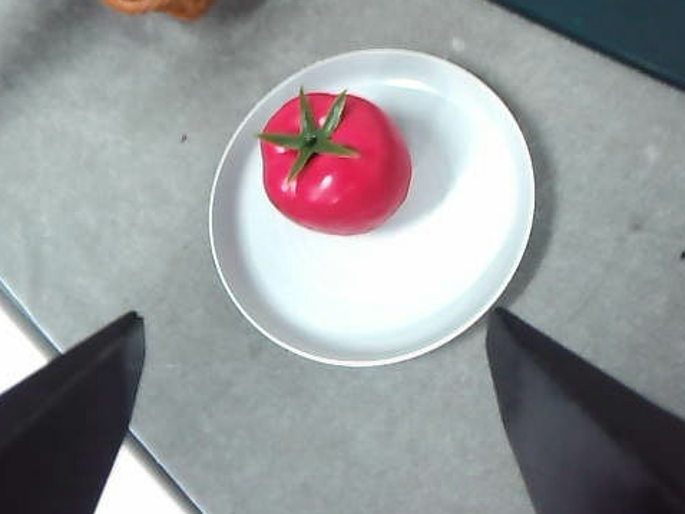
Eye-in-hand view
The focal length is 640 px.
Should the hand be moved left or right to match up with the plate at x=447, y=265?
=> Right.
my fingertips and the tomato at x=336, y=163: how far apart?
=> About 20.4 cm.
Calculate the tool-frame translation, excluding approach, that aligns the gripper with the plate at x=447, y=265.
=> Right by 7.0 cm / down by 9.7 cm.
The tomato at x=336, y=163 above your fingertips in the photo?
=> Yes.
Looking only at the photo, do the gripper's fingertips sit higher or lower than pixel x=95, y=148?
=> Lower.
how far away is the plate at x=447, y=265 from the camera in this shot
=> About 34.4 cm.
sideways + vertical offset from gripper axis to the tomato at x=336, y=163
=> Right by 1.0 cm / down by 4.0 cm.
